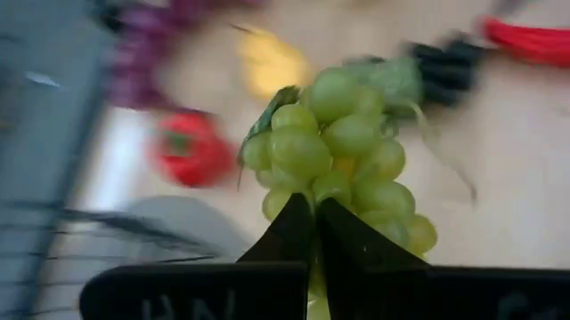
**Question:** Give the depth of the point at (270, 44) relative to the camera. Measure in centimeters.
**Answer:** I'd estimate 29.9cm.

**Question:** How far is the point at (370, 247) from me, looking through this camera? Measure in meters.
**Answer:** 0.067m, roughly.

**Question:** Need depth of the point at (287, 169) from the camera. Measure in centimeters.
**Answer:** Depth: 11.3cm.

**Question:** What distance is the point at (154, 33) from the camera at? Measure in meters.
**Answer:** That's 0.412m.

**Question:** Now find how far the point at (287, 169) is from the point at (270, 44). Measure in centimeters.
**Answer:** Straight line: 22.5cm.

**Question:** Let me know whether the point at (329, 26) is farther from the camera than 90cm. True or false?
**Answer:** False

